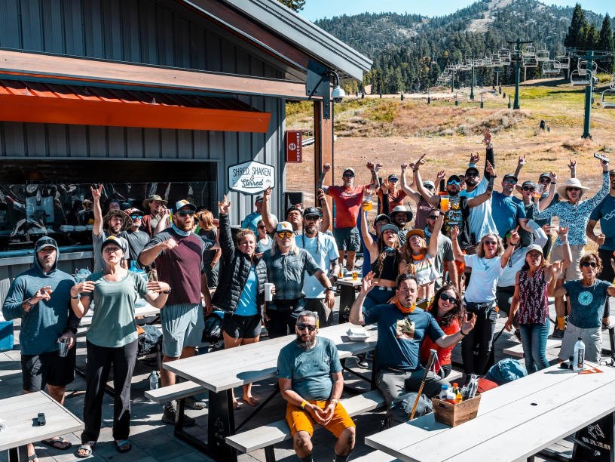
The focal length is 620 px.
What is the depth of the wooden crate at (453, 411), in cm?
410.5
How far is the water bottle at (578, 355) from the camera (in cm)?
524.6
